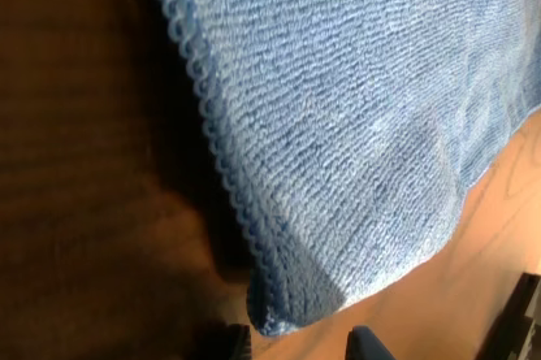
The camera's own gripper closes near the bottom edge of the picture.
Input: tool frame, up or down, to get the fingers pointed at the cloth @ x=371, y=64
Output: up
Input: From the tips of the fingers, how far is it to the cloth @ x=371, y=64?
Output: 7 centimetres
